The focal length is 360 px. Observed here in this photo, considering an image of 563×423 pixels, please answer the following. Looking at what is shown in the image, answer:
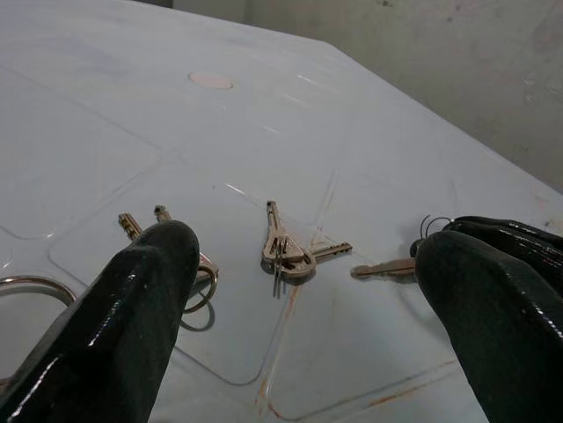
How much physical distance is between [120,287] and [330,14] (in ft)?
3.809

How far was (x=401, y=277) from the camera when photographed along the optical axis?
21.4cm

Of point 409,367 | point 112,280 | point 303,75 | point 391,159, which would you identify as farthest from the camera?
point 303,75

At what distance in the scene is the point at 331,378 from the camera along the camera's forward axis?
14.7 centimetres

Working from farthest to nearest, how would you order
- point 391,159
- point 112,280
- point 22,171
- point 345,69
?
point 345,69, point 391,159, point 22,171, point 112,280

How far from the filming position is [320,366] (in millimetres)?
150

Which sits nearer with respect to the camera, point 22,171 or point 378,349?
point 378,349

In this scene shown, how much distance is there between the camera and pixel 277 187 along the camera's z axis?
0.257m

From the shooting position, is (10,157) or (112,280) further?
(10,157)

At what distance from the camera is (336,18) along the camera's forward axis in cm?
102.7

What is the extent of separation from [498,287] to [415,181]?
284 mm

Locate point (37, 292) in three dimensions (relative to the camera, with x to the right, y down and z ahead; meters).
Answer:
(-0.098, 0.033, 0.140)

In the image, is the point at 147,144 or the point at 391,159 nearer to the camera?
the point at 147,144

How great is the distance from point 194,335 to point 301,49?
719 millimetres

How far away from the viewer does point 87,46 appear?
393 mm

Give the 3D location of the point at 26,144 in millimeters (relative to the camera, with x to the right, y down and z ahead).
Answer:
(-158, -40, 216)

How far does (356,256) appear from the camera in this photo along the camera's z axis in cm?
21.7

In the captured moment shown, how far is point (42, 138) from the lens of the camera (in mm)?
225

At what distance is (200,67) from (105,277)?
1.383 ft

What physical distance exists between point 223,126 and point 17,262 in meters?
0.203

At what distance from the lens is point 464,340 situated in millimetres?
81

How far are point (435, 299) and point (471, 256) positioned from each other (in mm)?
20

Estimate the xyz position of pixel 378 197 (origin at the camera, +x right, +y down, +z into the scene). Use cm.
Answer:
(7.6, -0.9, 28.9)
